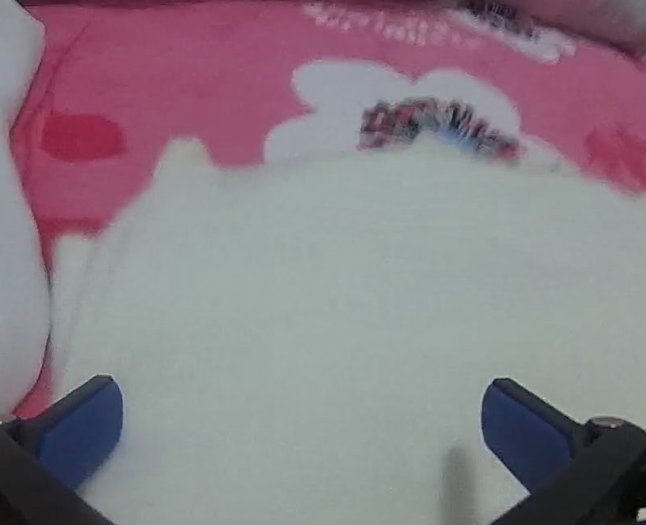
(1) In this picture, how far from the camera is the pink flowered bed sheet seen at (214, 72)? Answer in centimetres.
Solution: 38.8 cm
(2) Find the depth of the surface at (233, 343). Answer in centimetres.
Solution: 18.9 cm
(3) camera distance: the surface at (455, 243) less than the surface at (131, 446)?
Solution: No
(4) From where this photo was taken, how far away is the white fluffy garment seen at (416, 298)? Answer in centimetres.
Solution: 22.5 cm
